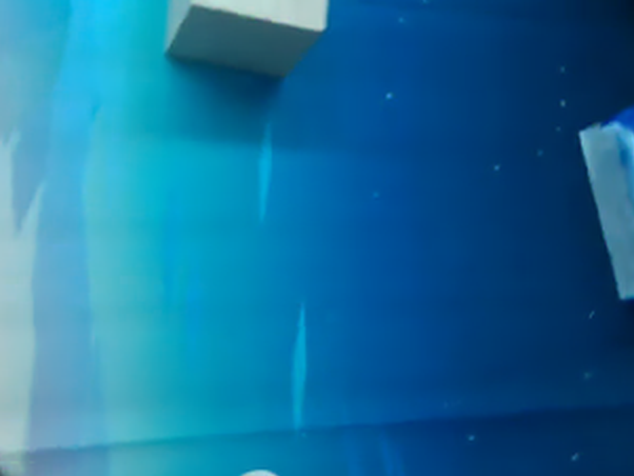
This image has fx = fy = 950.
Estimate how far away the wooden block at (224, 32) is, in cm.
42.5
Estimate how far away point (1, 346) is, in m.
0.418
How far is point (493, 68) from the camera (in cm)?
49.8
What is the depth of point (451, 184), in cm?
48.6
